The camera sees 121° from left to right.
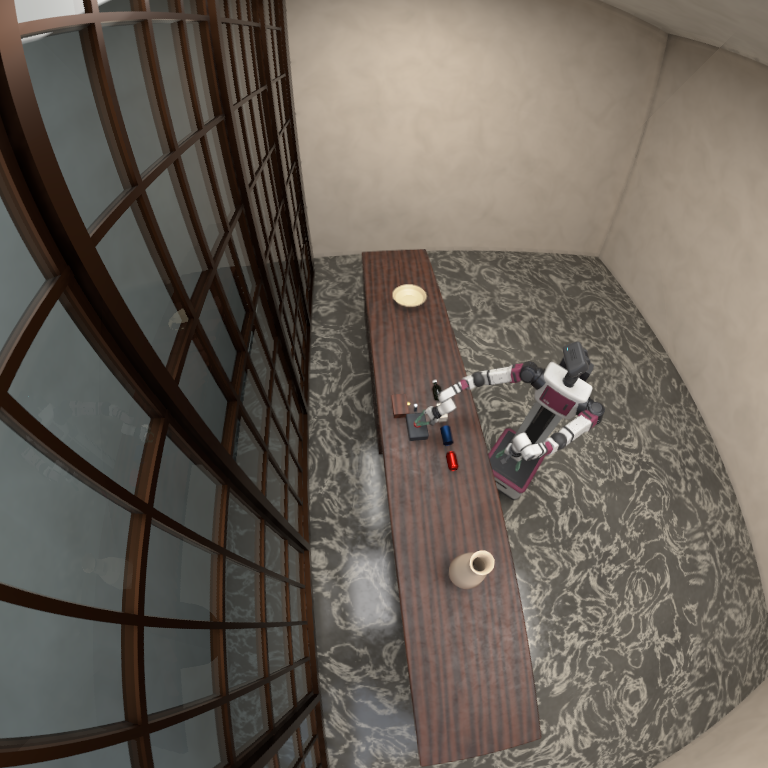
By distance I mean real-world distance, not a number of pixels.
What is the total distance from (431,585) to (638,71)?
542.9 cm

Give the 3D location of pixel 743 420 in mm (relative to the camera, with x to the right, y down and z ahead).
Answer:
(3638, 369, 2372)

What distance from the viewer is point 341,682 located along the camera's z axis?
1809 mm

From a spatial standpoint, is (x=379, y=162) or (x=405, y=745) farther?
(x=379, y=162)

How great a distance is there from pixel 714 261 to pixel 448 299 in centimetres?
312.2

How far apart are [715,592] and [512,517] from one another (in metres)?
2.269

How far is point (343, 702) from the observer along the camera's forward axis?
172.0 centimetres

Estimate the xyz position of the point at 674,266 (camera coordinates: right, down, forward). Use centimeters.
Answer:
(344.6, -139.4, 317.9)

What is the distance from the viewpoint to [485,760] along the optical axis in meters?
1.410

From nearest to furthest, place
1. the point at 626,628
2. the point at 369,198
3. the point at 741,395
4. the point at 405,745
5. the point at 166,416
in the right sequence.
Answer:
1. the point at 166,416
2. the point at 405,745
3. the point at 626,628
4. the point at 741,395
5. the point at 369,198

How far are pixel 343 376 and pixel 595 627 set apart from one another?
118.46 inches

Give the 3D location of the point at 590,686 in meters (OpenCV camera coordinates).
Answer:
(1.485, 2.176, 1.658)

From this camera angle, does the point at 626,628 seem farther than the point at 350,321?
No

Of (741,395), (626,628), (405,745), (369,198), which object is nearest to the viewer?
(405,745)

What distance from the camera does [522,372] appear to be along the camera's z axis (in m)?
1.795

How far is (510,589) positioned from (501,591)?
4.9 cm

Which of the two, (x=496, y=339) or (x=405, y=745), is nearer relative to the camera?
(x=405, y=745)

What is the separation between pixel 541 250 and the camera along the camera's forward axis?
4.597m

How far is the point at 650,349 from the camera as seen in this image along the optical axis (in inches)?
140.23

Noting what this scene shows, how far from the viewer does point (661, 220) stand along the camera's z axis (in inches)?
126.37

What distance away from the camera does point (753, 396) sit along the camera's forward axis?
2.236m

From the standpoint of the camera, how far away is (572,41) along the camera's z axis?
2.217m

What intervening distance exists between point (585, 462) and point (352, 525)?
2.016 metres
